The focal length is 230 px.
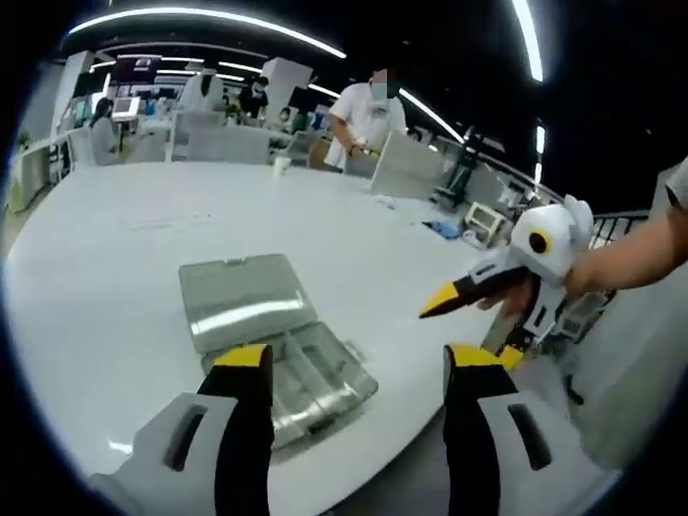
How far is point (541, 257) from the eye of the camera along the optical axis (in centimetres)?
16.5

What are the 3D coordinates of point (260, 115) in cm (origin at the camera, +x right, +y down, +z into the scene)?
(-136.8, -199.1, 276.1)

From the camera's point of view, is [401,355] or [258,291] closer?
[258,291]

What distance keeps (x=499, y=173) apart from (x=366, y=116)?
464.7cm

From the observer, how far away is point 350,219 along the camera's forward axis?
78.5cm

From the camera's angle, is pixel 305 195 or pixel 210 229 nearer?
pixel 210 229

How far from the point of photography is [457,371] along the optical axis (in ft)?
0.261

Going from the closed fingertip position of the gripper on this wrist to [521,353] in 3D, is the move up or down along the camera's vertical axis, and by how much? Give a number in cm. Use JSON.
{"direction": "down", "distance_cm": 4.2}

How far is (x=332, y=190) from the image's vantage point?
3.432 ft

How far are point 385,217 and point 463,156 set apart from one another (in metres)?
1.624

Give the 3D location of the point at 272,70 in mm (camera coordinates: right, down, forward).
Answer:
(-1623, -3620, 3330)

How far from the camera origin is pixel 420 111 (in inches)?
169.62

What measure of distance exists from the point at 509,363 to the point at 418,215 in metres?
1.093

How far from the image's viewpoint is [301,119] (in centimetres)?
315.1

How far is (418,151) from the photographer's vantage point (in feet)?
4.265

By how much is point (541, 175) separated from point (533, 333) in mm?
5897

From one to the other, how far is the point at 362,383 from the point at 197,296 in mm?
224

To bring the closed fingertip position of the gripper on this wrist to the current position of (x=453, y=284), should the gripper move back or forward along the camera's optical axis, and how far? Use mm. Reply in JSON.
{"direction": "forward", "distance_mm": 108}

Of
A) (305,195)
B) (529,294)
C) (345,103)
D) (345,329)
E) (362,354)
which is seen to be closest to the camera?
(529,294)

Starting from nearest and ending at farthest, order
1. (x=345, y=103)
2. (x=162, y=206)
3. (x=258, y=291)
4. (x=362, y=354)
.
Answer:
1. (x=258, y=291)
2. (x=362, y=354)
3. (x=162, y=206)
4. (x=345, y=103)

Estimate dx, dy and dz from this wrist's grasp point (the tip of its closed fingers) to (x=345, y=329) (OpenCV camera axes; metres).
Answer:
(-0.009, 0.076, 0.226)

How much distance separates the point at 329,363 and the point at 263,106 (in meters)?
3.634

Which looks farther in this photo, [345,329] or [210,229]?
[210,229]

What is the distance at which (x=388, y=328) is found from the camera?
0.383 meters

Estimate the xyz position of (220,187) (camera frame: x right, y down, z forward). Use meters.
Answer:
(-0.454, -0.215, 0.671)

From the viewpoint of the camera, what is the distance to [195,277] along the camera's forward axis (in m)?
0.239

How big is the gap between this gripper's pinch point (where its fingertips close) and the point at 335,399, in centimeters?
12.0
